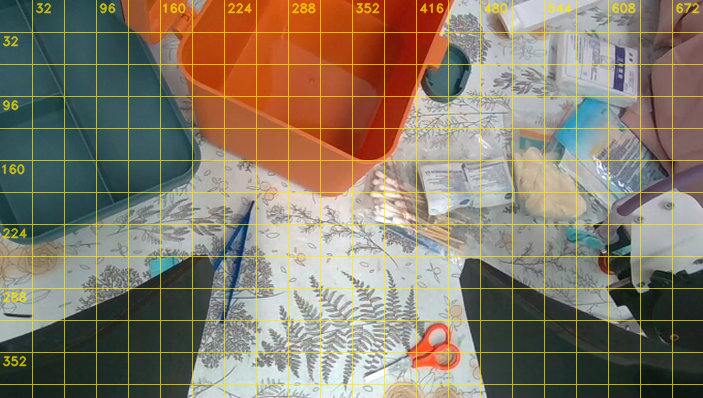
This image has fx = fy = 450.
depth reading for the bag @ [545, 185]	46.6 centimeters
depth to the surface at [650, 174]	50.0 centimeters
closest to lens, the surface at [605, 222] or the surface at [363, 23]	the surface at [605, 222]
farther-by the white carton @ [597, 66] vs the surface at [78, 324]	41.8 centimeters
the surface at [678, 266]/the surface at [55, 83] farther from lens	the surface at [55, 83]
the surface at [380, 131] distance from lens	37.9 centimeters
